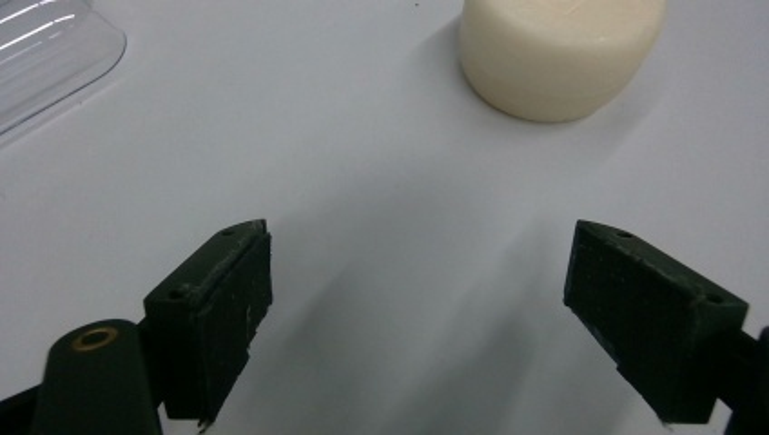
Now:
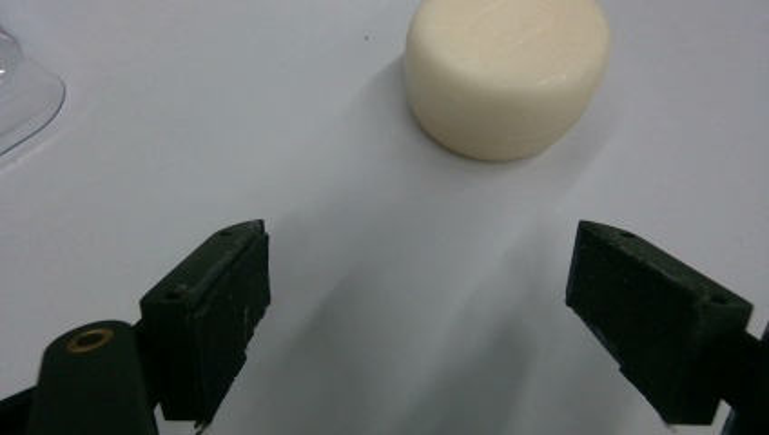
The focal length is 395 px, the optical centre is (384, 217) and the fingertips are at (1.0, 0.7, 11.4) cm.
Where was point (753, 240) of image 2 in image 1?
out of view
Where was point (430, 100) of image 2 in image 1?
[488, 56]
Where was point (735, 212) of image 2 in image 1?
out of view
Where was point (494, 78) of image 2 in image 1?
[556, 33]
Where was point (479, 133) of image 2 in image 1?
[534, 89]
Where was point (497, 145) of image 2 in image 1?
[549, 104]
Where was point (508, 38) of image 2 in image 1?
out of view
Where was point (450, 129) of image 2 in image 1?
[504, 86]
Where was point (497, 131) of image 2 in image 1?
[552, 88]
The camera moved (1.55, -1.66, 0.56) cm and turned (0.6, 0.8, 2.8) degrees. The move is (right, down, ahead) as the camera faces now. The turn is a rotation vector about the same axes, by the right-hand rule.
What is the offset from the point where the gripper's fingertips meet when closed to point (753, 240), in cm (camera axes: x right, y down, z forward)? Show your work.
Same point in image 1: out of view, so can't triangulate
Depth by eye ≈ 12.9 cm
Right of the camera ≈ 12.2 cm
Down from the camera ≈ 0.7 cm
Offset = (right, down, depth) - fingertips = (12.2, 0.7, 12.9) - (1.0, 0.7, 11.4) = (11.2, 0.0, 1.5) cm
Would the fingertips close on that exact spot? no
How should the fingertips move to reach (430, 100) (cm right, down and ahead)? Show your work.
Same point in image 1: (488, 56)
Lens distortion: small
Without the rotation = (488, 56) rotated by (-0.6, -0.8, -2.8) degrees = (474, 57)
Parallax in x = 474 - 430 = 44 px
Pixels from centre = 474 - 384 = 90 px
Depth = (focal length * move right - pixels from centre * move ahead) / parallax = (395 * 1.55 - 90 * 0.56) / 44 = (612.25 - 50.4) / 44 = 561.85 / 44 = 12.8 cm
Right of the camera = (x - centre x) * depth / focal length = (430 - 384) * 12.8 / 395 = 1.5 cm
Down from the camera = (y - centre y) * depth / focal length = (100 - 217) * 12.8 / 395 = -3.8 cm
Offset = (right, down, depth) - fingertips = (1.5, -3.8, 12.8) - (1.0, 0.7, 11.4) = (0.5, -4.5, 1.4) cm
Would the fingertips close on that exact spot? no
